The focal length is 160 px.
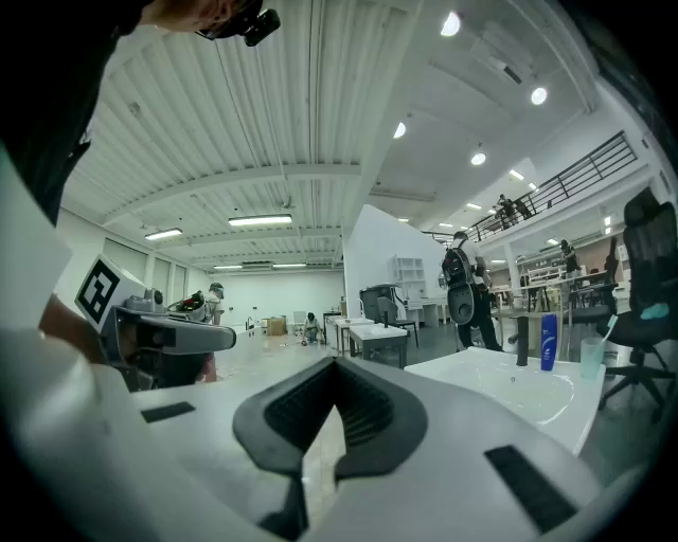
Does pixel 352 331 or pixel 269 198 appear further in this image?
pixel 269 198

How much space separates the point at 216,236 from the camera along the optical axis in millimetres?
3304

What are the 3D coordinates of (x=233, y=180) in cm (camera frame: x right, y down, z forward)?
(-137.3, -127.2, 167.1)

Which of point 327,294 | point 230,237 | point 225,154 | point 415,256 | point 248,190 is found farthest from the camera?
point 327,294

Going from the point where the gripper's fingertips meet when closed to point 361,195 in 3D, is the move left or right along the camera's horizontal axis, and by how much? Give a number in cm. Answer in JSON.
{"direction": "right", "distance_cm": 33.8}

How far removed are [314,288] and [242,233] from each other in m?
2.621

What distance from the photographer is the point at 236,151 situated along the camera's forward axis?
1411 mm

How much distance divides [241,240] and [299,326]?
117.52 inches

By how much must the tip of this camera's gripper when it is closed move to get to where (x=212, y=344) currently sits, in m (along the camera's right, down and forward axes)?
(-0.120, 0.014, 0.022)

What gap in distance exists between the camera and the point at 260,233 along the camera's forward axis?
11.289 feet

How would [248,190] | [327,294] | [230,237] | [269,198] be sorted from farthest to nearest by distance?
[327,294]
[230,237]
[269,198]
[248,190]

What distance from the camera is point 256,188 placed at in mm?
2122

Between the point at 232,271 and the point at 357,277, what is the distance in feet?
13.696

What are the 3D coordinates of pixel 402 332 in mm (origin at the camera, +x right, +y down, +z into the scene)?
(536, 469, 1277)

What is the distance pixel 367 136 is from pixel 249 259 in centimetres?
439.9

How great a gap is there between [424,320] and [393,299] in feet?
5.975

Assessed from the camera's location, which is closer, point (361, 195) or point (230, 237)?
point (361, 195)

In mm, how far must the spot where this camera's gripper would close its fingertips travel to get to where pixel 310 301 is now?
4981

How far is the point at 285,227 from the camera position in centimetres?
344.0

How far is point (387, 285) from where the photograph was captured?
2692 millimetres

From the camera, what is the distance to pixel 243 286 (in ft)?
15.399

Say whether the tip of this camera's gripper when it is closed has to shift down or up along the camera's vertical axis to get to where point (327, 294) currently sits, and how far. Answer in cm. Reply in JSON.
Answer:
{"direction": "down", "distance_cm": 48.4}

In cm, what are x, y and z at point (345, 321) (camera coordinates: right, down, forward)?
(10.9, 70.3, 254.5)

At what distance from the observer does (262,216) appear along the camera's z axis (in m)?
2.393

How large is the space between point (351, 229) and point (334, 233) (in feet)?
1.783

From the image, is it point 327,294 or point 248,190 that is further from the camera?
point 327,294

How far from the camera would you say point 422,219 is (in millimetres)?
7570
